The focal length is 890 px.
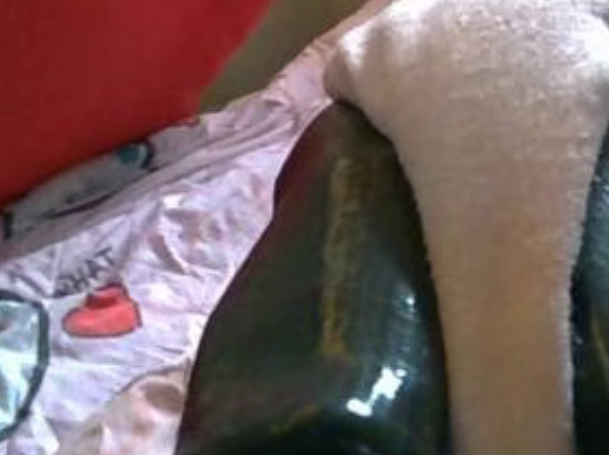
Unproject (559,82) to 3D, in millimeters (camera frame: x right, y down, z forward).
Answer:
(20, -11, 66)

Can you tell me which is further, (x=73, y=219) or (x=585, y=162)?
(x=73, y=219)

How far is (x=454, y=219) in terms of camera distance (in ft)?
0.209

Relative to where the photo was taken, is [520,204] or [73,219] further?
[73,219]

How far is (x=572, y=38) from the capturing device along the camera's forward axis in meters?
0.070

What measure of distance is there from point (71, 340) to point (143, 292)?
75 mm

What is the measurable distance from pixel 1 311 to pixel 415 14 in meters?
0.794

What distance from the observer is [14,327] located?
0.801m

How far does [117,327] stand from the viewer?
797 mm

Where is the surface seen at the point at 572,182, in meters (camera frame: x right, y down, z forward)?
(0.019, -0.003, 0.061)

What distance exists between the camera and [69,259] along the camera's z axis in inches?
34.31

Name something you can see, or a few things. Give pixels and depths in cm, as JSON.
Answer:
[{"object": "pink cloth", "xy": [522, 66], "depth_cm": 6.8}]

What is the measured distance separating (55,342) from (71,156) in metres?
0.255

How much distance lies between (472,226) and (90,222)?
93.1 centimetres

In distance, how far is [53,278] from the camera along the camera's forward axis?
851mm

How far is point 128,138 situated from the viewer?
1037 mm

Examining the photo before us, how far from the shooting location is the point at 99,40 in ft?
2.707
